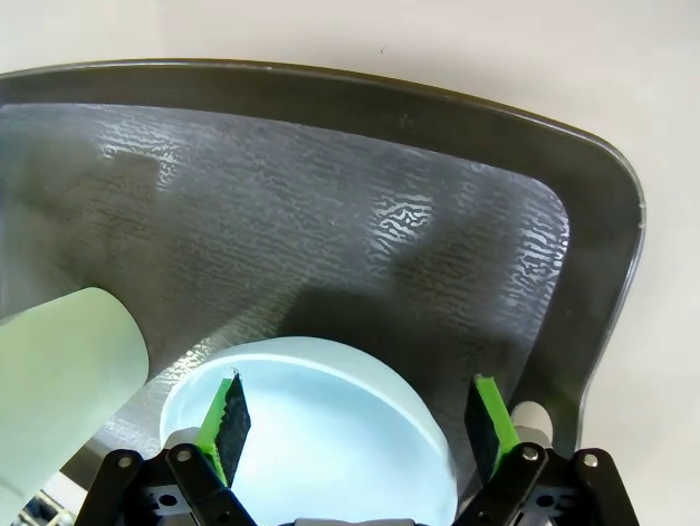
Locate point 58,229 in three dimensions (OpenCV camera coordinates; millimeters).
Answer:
(-172, -21, 195)

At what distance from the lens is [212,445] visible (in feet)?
0.31

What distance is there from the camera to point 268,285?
0.558ft

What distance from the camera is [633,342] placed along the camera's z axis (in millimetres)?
141

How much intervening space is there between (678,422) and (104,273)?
1.025 feet

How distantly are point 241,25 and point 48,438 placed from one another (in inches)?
7.36

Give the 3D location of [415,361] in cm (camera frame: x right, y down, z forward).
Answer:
(2.7, 4.1, 16.3)

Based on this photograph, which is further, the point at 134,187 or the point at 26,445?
the point at 134,187

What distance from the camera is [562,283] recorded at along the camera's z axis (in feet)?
0.46

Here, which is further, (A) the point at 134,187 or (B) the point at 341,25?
(A) the point at 134,187

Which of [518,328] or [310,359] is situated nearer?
[310,359]

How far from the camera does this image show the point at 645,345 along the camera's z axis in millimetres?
140

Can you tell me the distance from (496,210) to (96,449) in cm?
30.9

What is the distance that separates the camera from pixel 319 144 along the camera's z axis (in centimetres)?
15.1

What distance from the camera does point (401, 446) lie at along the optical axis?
0.15m

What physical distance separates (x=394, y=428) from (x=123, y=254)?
15.6cm

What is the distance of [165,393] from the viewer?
202 mm
